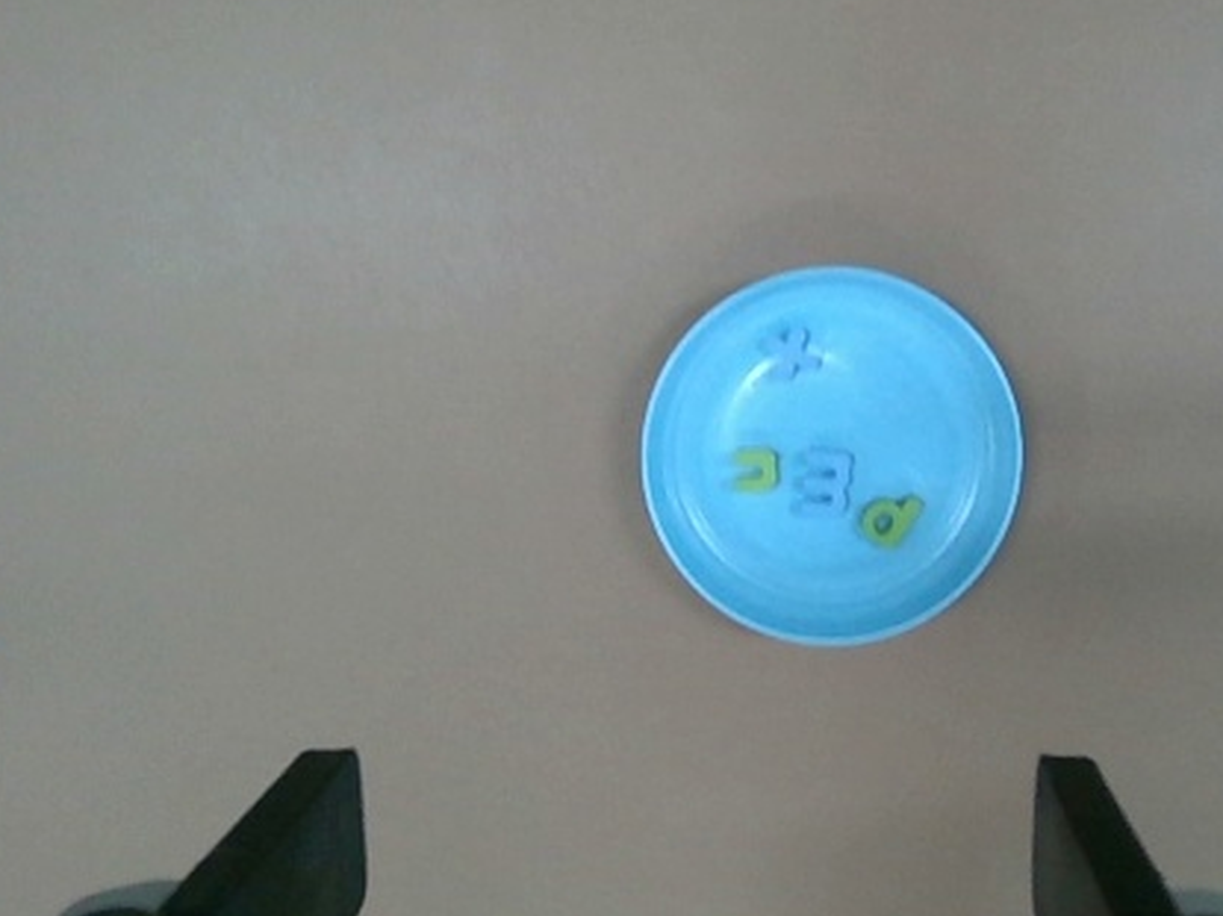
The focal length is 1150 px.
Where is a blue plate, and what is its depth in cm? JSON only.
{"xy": [835, 428], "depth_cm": 61.9}
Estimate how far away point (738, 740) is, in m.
0.639
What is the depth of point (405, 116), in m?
0.603
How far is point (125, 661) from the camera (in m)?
0.628
